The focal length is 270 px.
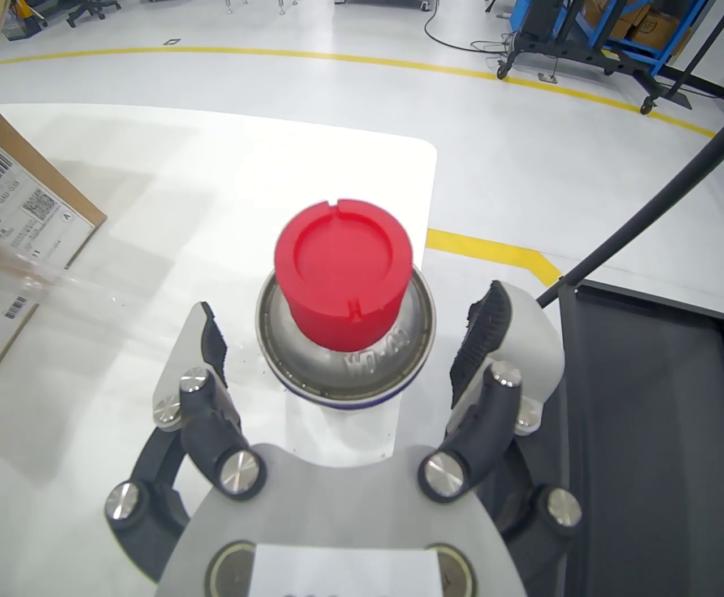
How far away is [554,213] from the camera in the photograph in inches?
46.26

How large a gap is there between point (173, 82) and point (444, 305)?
7.586 feet

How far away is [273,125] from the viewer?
0.40 m

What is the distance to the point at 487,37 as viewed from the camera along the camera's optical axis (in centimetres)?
206.3

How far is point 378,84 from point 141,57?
1976mm

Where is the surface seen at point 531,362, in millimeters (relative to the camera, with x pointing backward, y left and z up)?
(-78, -55, -23)

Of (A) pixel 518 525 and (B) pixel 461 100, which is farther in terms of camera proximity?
(B) pixel 461 100

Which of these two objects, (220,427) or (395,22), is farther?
(395,22)

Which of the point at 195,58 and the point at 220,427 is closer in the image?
the point at 220,427

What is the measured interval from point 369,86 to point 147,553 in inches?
82.93

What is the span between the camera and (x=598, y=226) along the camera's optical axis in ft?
3.75

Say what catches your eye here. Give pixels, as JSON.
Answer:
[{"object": "red-capped can", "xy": [343, 272]}]

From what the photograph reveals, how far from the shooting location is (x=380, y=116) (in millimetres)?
1517

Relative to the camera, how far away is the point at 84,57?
2132mm

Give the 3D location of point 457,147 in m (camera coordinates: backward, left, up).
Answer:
(-1.393, -0.574, 0.747)

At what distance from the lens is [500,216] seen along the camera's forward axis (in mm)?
1167

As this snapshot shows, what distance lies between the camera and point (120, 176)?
0.36 m

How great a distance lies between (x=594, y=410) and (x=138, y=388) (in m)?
0.59
